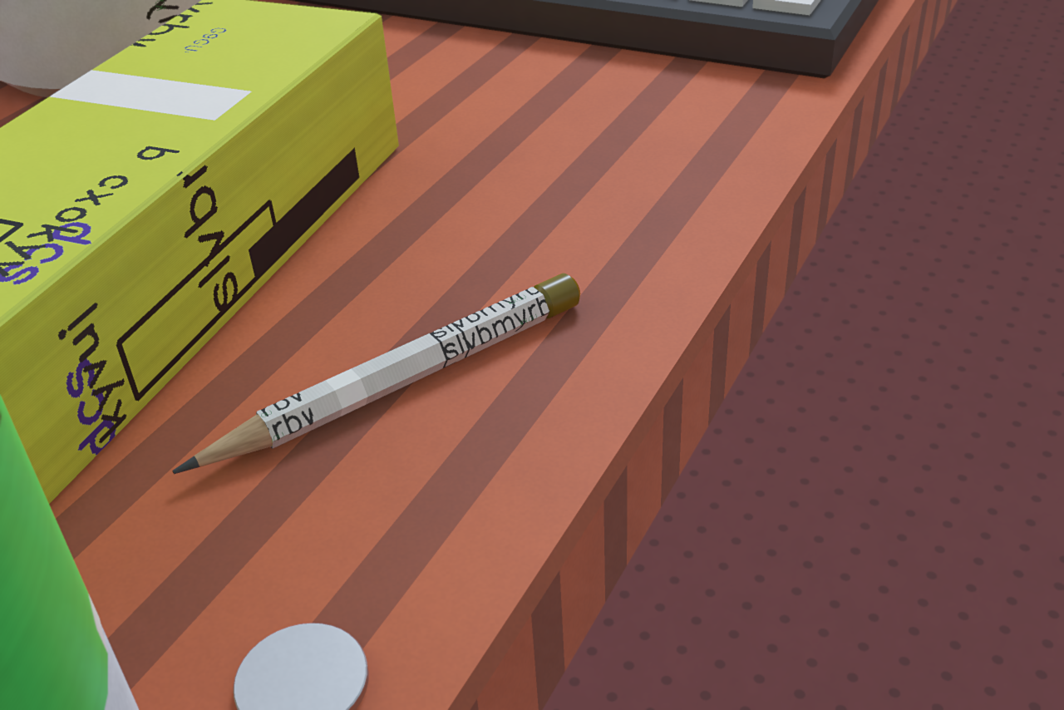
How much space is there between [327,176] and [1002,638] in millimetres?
1170

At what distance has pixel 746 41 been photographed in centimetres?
30.9

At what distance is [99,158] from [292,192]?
43mm

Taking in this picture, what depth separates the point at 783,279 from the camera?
271 mm

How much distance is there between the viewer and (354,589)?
0.174m

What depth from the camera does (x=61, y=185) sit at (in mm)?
206

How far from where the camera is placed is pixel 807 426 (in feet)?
4.947

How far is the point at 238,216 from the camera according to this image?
227 millimetres

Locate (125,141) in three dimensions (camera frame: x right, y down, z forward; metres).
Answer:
(-0.079, -0.041, 0.219)

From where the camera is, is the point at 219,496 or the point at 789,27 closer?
the point at 219,496

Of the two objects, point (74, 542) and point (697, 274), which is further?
point (697, 274)

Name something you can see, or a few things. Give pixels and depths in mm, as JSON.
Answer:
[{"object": "pencil", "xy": [391, 371], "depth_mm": 207}]

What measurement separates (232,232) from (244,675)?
98mm

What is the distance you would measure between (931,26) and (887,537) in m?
1.063

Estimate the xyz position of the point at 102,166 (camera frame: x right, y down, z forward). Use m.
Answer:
(-0.080, -0.035, 0.212)

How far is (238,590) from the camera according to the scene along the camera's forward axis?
17.5 cm

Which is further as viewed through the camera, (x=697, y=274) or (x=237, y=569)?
(x=697, y=274)

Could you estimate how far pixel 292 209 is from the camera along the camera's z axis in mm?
245
